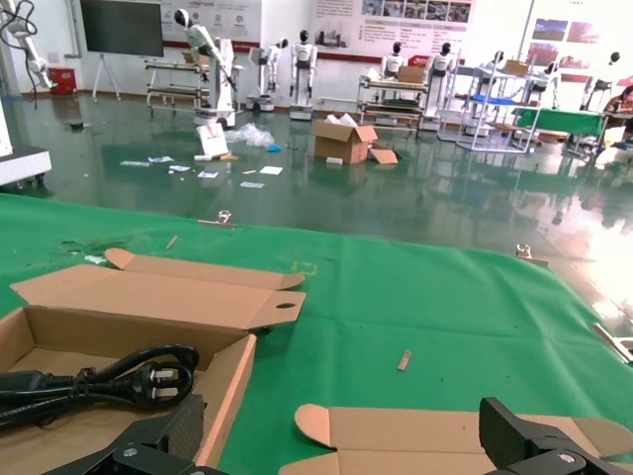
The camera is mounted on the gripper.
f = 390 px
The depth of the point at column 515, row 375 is 0.44 m.
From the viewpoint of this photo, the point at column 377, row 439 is 0.35 m away.
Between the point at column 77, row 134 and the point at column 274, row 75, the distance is 2.64 m.
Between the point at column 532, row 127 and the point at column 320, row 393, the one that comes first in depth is the point at column 320, row 393.
